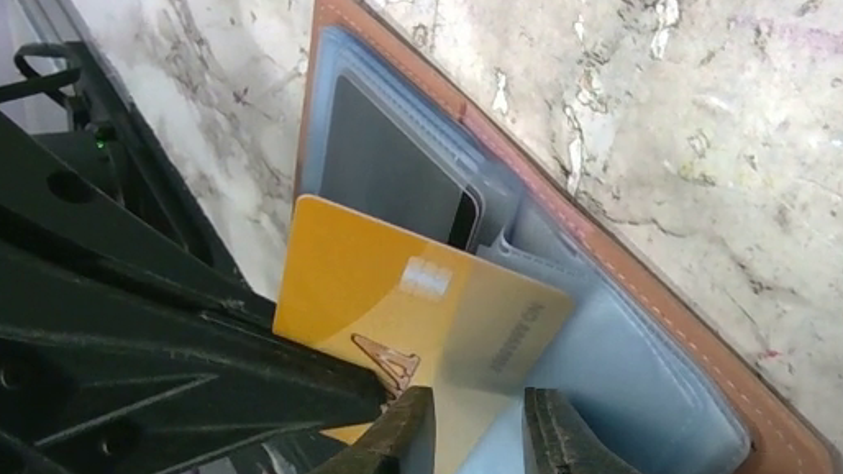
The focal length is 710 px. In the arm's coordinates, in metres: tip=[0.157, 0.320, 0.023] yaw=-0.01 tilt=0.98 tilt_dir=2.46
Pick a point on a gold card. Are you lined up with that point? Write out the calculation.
Gold card: pixel (405, 307)
Where the gripper would land if it went straight down: (508, 390)
Error right in the image ≈ -0.010 m
Error up in the image ≈ 0.020 m
Image right, in the arm's axes = (cos(yaw), sin(yaw)) = (cos(-0.01), sin(-0.01)) = (1.000, -0.010)
Image up, in the arm's axes = (-sin(yaw), cos(yaw)) = (0.010, 1.000)
Move = error right · image right + error up · image up = -0.010 · (1.000, -0.010) + 0.020 · (0.010, 1.000) = (-0.010, 0.020) m
Goal = tip + move = (0.157, 0.320) + (-0.010, 0.020) = (0.147, 0.340) m
Distance to move = √((-0.010)² + 0.020²) = 0.022 m
Lined up (within 0.02 m)? 0.022 ≥ 0.02, so no
